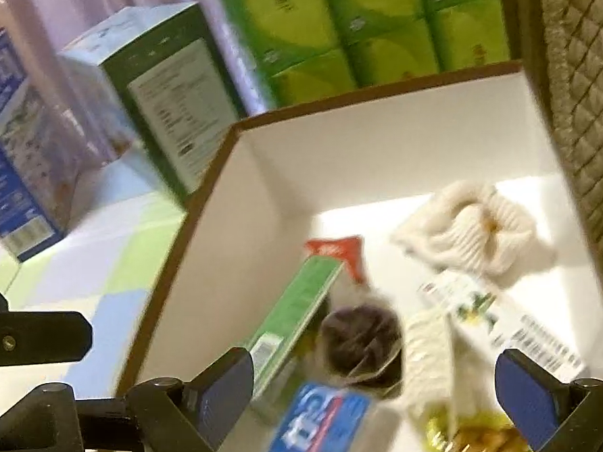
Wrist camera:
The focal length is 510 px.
> The white knitted cloth located at x=468, y=228: how wide? I need it in centimetres.
7.5 centimetres
> Compare the white knitted cloth located at x=468, y=228 with the blue milk carton located at x=2, y=145: which one is closer to the camera?
the white knitted cloth
